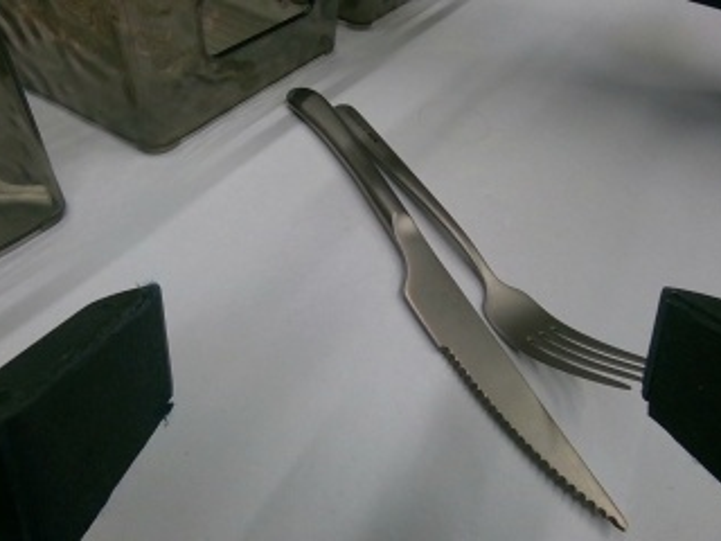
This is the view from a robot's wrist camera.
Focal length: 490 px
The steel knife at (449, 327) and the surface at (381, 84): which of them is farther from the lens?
surface at (381, 84)

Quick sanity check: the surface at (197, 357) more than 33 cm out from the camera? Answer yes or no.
no

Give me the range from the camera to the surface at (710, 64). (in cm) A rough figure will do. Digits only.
37

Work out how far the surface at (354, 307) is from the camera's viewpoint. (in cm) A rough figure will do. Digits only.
18

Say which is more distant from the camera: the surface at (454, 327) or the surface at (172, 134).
surface at (172, 134)

